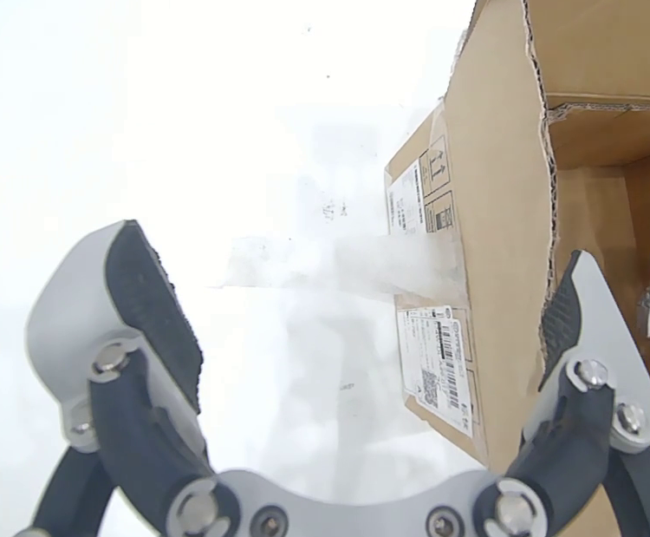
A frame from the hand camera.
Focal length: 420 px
Let me know the depth of the spot at (574, 315). In metres, please. Return JSON. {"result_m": 0.095}
Depth of the spot at (339, 199) from the viewer in metres? Return JSON. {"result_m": 0.404}
Work out how much farther the spot at (626, 190) lies from the camera than the desk at (83, 103) does. In metres, please. Return JSON. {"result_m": 0.070}
How far away does the spot at (147, 283) sit from the point where this was shot in metres? Return JSON. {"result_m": 0.100}
How far do you reckon the spot at (524, 467) is from the desk at (83, 103) in metres? Return JSON. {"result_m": 0.437}
I'd like to know the distance between the spot at (626, 190) and the spot at (574, 315). In metres, please. Return JSON. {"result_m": 0.469}
